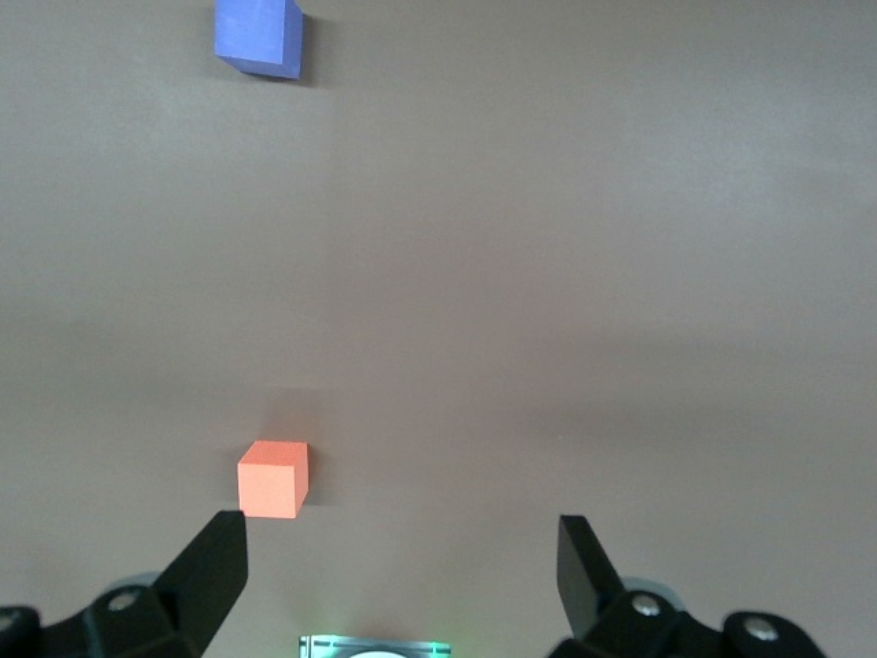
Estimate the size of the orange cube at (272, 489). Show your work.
Physical size: about 8.2 cm
Edge pixels: (272, 442), (272, 517)
Apparent size = 517 - 442 = 75 px
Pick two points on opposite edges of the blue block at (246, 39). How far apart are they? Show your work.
Physical size: about 7.8 cm
Edge pixels: (215, 39), (302, 39)
Apparent size = 302 - 215 = 87 px
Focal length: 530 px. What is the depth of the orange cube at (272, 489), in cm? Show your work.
Distance = focal length * physical size / apparent size = 530 * 8.2 / 75 = 57.9 cm
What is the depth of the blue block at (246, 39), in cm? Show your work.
Distance = focal length * physical size / apparent size = 530 * 7.8 / 87 = 47.5 cm
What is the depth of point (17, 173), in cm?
53.6
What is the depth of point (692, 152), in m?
0.545
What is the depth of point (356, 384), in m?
0.601
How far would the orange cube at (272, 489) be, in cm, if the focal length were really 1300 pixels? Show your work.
Distance = focal length * physical size / apparent size = 1300 * 8.2 / 75 = 142.1 cm
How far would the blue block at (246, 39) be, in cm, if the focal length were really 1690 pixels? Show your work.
Distance = focal length * physical size / apparent size = 1690 * 7.8 / 87 = 151.5 cm
